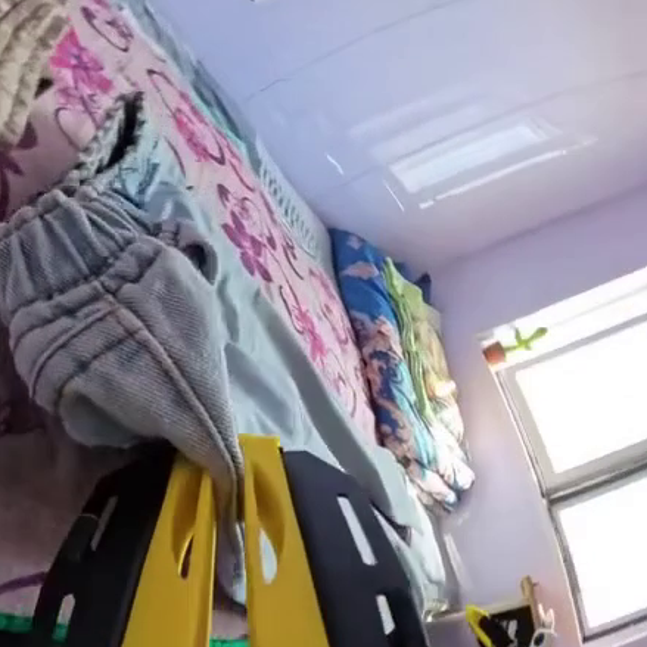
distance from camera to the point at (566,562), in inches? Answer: About 55.9 in.
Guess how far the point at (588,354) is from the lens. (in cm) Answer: About 179.0 cm.
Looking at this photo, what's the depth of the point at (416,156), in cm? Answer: About 178.8 cm.
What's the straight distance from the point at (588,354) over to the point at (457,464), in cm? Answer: About 92.7 cm.
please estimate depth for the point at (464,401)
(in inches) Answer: About 71.6 in.
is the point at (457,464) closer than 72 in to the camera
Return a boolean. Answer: True
